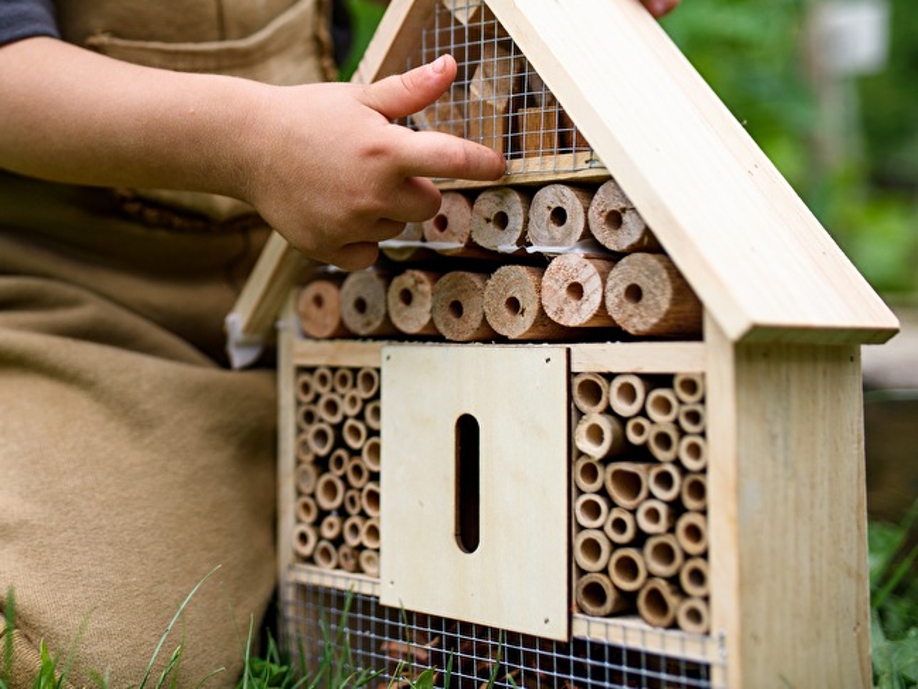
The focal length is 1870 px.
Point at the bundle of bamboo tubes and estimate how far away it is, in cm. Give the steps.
Pixel: (642, 497)
Opposite edges: (634, 375), (651, 624)
Span in pixels = sqrt((651 - 634)^2 + (624 - 375)^2) = 250 px
True span: about 11.0 cm
Distance from the camera = focal length * true span / span in pixels = 1870 * 11.0 / 250 = 82.3 cm
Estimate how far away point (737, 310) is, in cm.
76.8
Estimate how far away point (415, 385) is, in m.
0.915
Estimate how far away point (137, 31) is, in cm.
106.4
